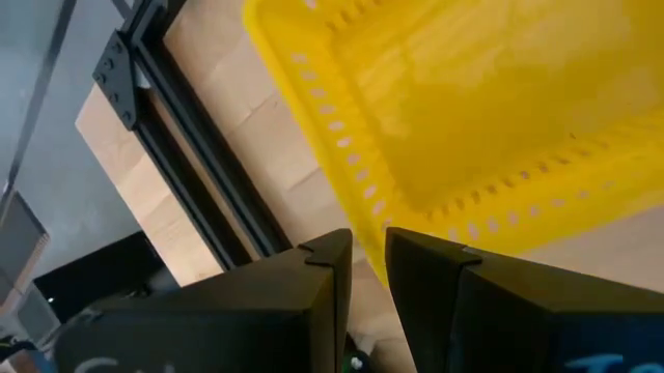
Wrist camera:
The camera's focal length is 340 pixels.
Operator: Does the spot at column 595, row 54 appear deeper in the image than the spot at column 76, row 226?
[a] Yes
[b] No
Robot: b
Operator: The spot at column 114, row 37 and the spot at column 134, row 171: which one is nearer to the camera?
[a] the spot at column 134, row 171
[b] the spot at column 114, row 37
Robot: b
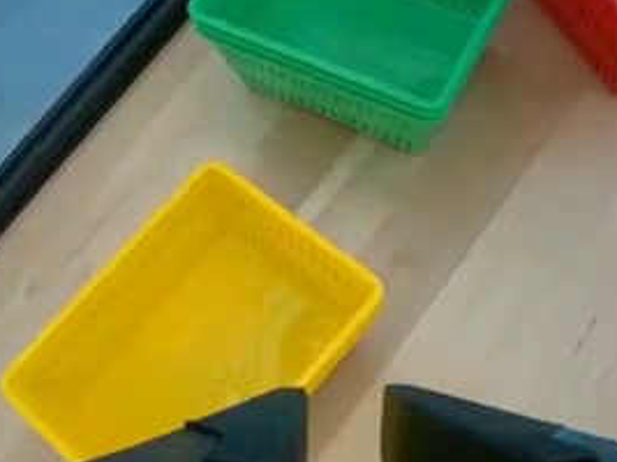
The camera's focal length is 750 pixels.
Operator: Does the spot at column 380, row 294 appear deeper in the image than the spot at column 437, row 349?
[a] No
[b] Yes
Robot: a
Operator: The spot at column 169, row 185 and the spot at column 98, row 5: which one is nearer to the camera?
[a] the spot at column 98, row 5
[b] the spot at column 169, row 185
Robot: b
